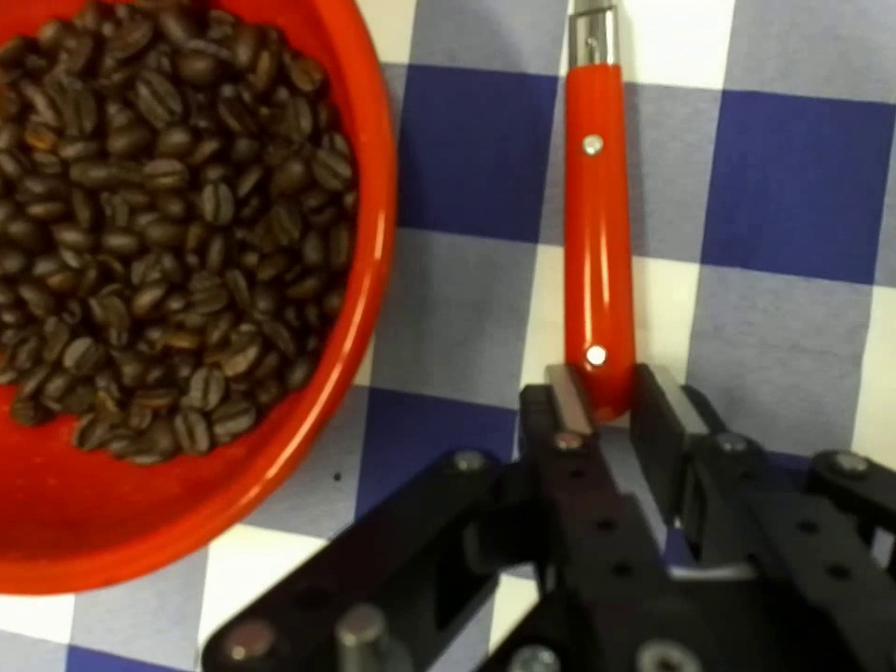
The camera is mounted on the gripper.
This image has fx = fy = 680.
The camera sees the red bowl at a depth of 16 centimeters.
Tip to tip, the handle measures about 8 centimeters.
